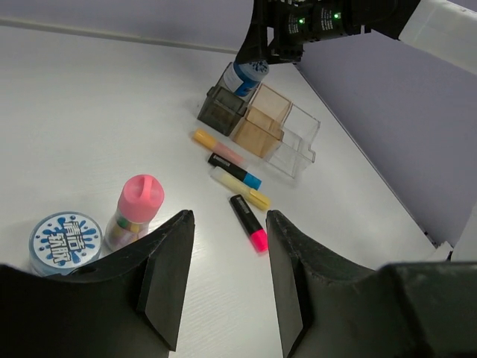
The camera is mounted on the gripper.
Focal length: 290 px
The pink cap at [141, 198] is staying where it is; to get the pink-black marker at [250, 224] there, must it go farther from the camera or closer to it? closer
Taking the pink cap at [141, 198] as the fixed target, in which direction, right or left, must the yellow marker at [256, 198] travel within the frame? left
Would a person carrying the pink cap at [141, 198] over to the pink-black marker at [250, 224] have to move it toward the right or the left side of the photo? right
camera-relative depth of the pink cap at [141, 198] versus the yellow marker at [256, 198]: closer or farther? closer
